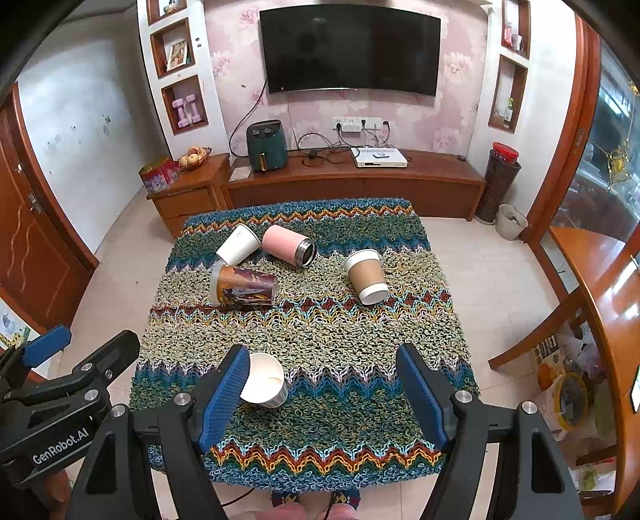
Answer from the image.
Looking at the picture, what's the actual width of the pink steel tumbler? Reply in plain English.
About 2.4 inches, judging by the image.
From the camera, how far is the printed plastic cup located at (265, 387)? Reply in plain English.
About 11.7 inches from the camera.
how long the pink steel tumbler is? Reply in plain English.
Somewhere around 4.6 inches.
